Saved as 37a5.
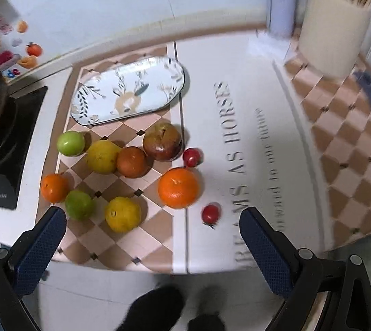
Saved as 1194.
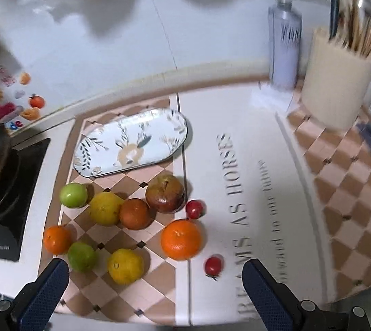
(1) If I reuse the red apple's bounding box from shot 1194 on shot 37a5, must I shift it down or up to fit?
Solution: Up.
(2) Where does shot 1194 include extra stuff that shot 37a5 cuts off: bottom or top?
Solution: Top.
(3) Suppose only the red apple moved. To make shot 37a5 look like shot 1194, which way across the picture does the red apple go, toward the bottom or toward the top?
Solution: Toward the bottom.
